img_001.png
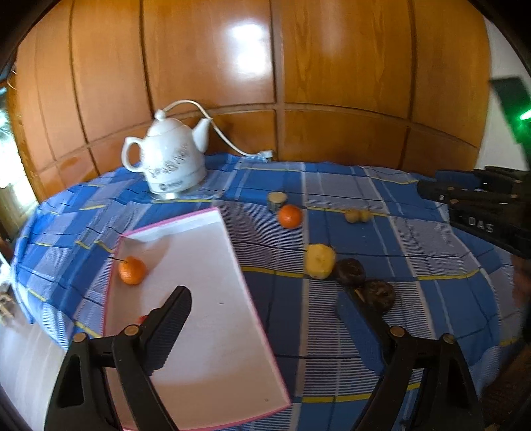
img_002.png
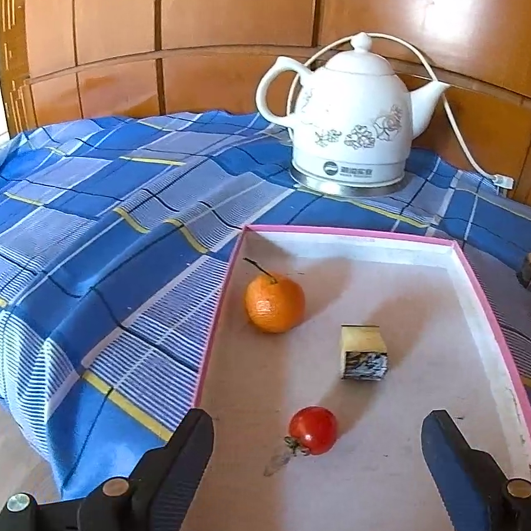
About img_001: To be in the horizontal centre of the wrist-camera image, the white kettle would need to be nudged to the right.
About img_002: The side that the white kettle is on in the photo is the right.
